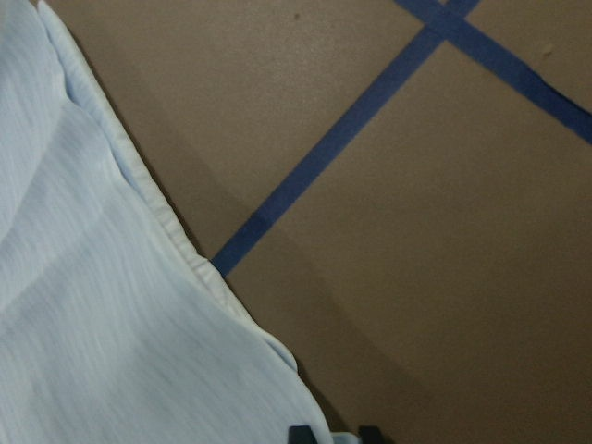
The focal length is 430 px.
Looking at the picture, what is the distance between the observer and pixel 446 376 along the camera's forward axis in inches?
6.05

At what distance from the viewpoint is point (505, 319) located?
0.493 ft

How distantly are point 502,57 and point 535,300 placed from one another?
9.0cm

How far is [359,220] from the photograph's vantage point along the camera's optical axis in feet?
0.555

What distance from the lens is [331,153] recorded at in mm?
176

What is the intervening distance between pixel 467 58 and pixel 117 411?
0.206m

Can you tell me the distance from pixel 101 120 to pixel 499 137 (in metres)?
0.173

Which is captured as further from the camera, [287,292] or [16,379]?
[16,379]

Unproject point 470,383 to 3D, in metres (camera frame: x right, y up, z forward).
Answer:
(0.061, -0.058, 0.151)

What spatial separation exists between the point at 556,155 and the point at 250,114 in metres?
0.121

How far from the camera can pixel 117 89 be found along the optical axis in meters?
0.212

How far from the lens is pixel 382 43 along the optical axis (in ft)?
0.574

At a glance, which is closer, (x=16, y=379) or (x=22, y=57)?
(x=16, y=379)

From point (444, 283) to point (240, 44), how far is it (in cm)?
13.6

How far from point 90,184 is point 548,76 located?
197mm

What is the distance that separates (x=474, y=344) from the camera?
0.500 feet

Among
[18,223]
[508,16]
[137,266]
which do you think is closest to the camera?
[508,16]

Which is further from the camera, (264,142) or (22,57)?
(22,57)

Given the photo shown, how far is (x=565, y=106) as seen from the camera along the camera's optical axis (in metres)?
0.152

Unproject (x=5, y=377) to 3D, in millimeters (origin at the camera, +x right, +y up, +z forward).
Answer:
(-143, -77, 208)

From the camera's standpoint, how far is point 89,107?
20.4 cm

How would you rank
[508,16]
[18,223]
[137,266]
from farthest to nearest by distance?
[18,223] → [137,266] → [508,16]

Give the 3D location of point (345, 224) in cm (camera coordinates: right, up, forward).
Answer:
(1.9, -0.1, 17.1)
